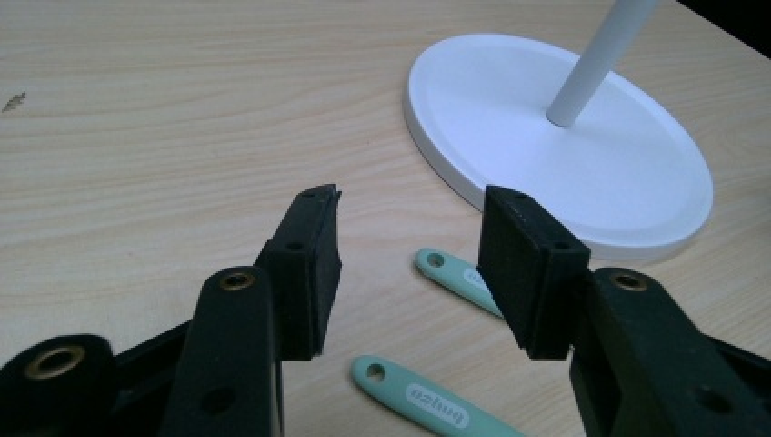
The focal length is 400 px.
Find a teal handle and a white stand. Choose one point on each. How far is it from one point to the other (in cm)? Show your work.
Teal handle: at (459, 277), depth ≈ 17.6 cm
White stand: at (611, 168), depth ≈ 24.4 cm
Gap across the image ≈ 12.2 cm
Depth gap = 24.4 - 17.6 = 6.8 cm
Straight-line distance = √(gap across the image² + depth gap²) = √(12.2² + 6.8²) = 14.0 cm
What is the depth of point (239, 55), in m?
0.26
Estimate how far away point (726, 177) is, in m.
0.28
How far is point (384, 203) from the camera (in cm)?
20.5
